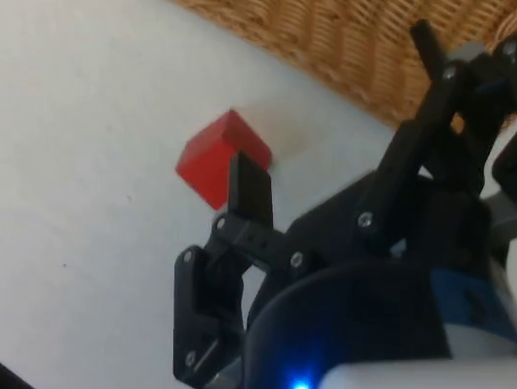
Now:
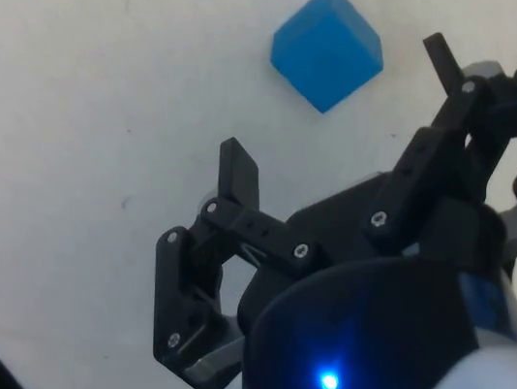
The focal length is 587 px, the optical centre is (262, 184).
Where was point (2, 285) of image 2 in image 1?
out of view
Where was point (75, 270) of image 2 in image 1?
out of view
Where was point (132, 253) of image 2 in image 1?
out of view
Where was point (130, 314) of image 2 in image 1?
out of view
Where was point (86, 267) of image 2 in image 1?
out of view
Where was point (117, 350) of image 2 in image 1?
out of view
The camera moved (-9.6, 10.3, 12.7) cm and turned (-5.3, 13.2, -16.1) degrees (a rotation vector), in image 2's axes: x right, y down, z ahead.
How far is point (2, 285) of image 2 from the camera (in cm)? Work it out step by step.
In image 1: out of view, so can't triangulate
Depth by eye ≈ 56.7 cm
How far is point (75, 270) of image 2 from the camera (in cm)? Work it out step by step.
In image 1: out of view, so can't triangulate
Depth by eye ≈ 54.5 cm
